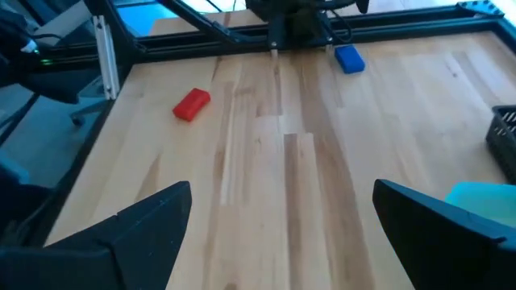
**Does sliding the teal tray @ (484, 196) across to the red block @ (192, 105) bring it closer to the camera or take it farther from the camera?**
Farther.

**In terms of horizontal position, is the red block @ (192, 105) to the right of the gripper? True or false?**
False.

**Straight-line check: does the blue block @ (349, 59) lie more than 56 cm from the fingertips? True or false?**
False.

